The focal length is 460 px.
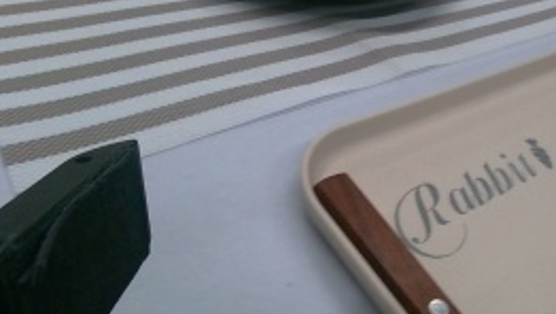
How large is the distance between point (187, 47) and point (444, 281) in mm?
173

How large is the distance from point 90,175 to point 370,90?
0.18m

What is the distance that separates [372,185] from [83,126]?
0.12 m

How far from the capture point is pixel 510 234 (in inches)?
7.00

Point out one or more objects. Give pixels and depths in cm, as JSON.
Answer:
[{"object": "brown wooden handle", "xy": [395, 276], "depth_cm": 14.6}]

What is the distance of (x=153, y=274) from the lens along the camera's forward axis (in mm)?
157

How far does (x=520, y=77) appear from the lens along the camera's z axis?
0.25 m

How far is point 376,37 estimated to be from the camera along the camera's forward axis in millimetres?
277

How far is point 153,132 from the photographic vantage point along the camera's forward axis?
20.3cm

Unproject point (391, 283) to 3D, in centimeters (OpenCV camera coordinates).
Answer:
(3.7, 4.1, 14.6)

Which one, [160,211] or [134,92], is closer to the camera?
[160,211]

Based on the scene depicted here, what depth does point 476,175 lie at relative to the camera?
0.652 ft

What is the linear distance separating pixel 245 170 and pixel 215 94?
0.05 meters

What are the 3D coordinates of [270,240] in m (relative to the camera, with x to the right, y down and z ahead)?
(-0.002, 0.030, 0.170)

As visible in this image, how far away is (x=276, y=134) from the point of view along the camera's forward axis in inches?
8.24

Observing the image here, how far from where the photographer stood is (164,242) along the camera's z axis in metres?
0.17

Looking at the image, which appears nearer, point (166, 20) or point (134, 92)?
point (134, 92)

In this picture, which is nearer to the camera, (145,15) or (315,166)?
(315,166)
